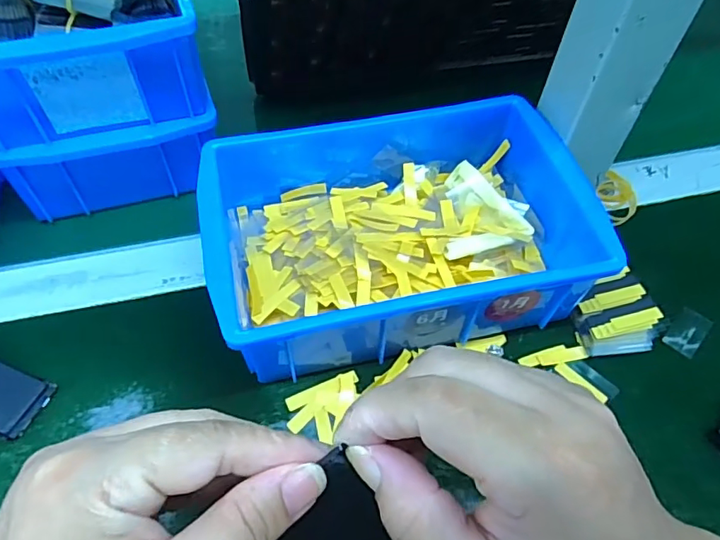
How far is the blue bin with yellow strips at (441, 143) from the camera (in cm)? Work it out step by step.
Endpoints: (203, 271), (592, 188)
True size ≈ 22.8 cm
Apparent size = √((592 - 203)² + (271 - 188)²) = 398 px
Focal length ≈ 530 px
Depth = focal length · true size / apparent size = 530 · 22.8 / 398 = 30.4 cm
